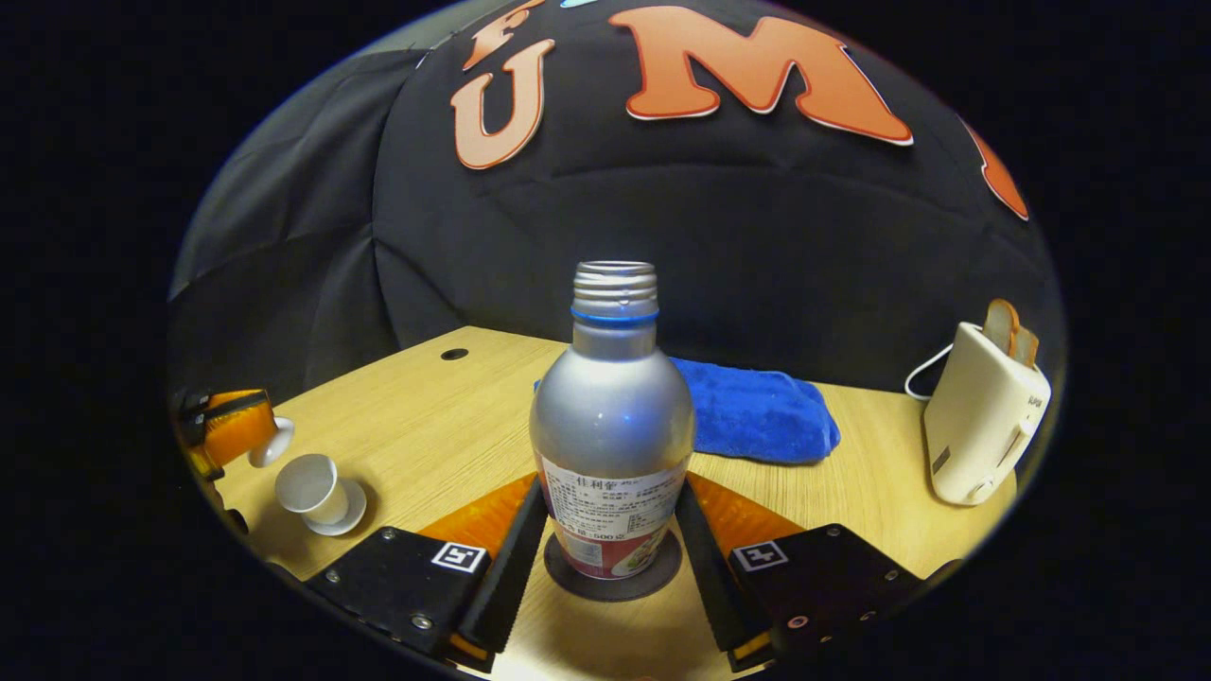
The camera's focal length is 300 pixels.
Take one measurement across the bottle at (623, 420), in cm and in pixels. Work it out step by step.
Real size: about 5.4 cm
Edges: (530, 420), (693, 420)
Apparent size = 693 - 530 = 163 px
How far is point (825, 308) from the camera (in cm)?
26.7
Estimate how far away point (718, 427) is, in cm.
24.8
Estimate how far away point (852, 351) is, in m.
0.272
